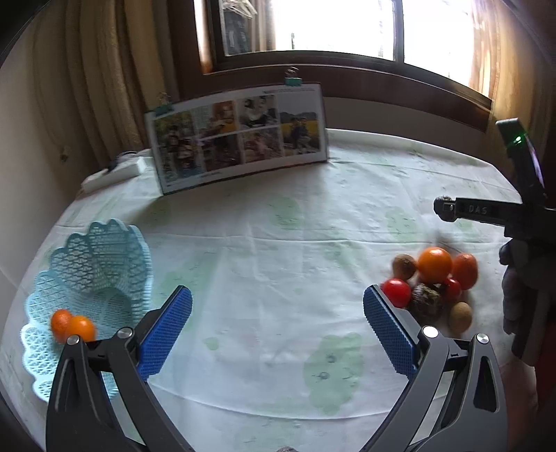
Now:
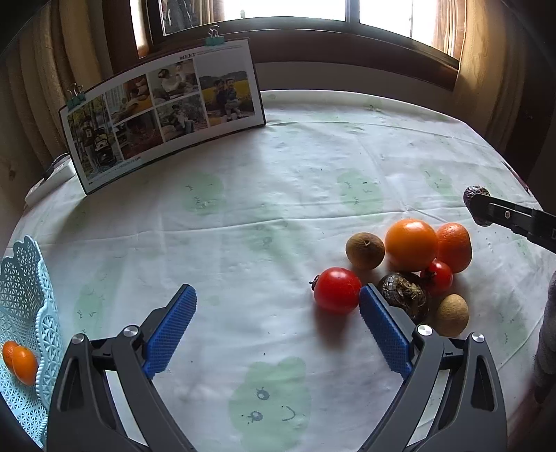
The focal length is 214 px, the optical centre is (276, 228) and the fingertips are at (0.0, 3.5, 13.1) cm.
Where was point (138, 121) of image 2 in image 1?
[223, 141]
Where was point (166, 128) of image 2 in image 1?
[247, 151]
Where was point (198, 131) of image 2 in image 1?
[273, 158]
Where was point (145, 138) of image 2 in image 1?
[227, 156]
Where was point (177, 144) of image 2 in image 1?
[254, 167]
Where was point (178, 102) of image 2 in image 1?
[259, 131]
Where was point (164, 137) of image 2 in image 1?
[244, 159]
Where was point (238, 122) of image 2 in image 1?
[306, 156]
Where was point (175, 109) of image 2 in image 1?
[256, 137]
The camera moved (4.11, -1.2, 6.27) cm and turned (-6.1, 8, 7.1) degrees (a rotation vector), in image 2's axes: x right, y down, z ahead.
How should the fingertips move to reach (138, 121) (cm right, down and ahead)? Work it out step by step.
Same point in image 1: (223, 141)
Lens distortion: too large to triangulate
Depth by eye ~ 21.3 cm
Right of the camera ~ -18.1 cm
Down from the camera ~ -14.1 cm
From the fingertips = (right, down, depth) - fingertips = (-18.1, -14.1, 21.3) - (0.0, 3.5, 13.1) = (-18.1, -17.6, 8.2) cm
Between the fingers? no
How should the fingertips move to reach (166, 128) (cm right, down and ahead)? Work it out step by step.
Same point in image 1: (247, 151)
Lens distortion: too large to triangulate
Depth by eye ~ 23.5 cm
Right of the camera ~ -14.6 cm
Down from the camera ~ -13.3 cm
From the fingertips = (right, down, depth) - fingertips = (-14.6, -13.3, 23.5) - (0.0, 3.5, 13.1) = (-14.6, -16.8, 10.4) cm
Between the fingers? no
